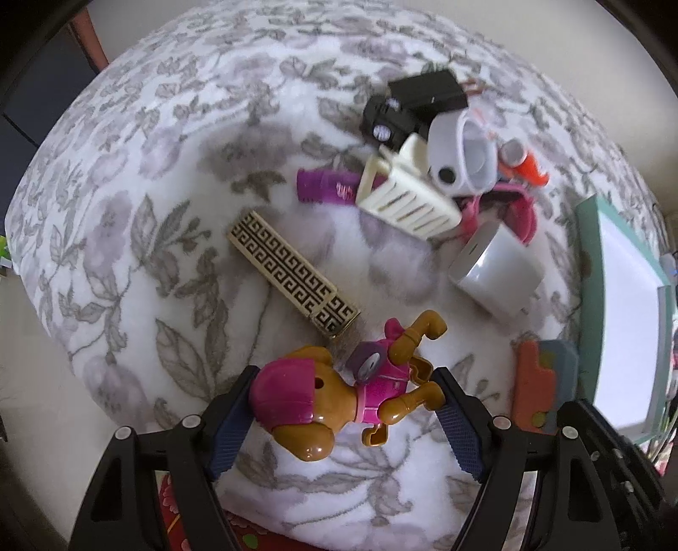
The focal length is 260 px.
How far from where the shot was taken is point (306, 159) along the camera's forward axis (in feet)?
0.497

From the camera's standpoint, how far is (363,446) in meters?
0.126

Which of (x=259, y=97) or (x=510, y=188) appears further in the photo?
(x=259, y=97)

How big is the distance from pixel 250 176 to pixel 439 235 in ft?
0.410

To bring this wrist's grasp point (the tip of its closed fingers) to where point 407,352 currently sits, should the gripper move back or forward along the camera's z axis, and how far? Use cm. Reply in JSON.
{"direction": "back", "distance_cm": 3.3}

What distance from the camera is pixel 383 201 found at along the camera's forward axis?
0.118 m

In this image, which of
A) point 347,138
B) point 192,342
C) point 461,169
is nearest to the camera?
point 461,169

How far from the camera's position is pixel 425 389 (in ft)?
0.306

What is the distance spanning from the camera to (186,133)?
0.151 metres

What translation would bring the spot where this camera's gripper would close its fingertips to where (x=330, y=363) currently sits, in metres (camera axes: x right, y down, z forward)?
(-0.005, -0.008, -0.027)

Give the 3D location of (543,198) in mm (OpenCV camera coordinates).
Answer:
(172, -85, 163)

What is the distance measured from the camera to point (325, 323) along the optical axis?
12.1 cm

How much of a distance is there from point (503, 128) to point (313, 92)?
176mm

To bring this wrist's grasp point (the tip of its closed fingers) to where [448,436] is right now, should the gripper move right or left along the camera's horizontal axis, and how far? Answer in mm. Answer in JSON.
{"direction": "right", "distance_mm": 42}

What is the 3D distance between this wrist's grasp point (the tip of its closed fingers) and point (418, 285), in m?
0.061

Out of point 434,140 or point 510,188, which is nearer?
point 434,140

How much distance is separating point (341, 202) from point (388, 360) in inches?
3.61

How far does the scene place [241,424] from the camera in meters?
0.086

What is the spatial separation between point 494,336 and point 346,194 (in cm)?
12.3

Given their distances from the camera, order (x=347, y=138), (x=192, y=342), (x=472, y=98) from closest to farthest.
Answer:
(x=192, y=342) → (x=347, y=138) → (x=472, y=98)

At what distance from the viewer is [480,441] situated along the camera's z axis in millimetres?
63

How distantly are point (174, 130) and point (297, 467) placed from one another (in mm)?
265

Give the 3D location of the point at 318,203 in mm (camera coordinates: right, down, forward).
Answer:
(-14, -56, 146)

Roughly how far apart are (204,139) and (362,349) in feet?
0.616

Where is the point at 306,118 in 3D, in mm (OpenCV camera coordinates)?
(-28, -133, 158)

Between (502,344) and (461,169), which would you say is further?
(502,344)

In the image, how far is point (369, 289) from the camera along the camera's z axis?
141 mm
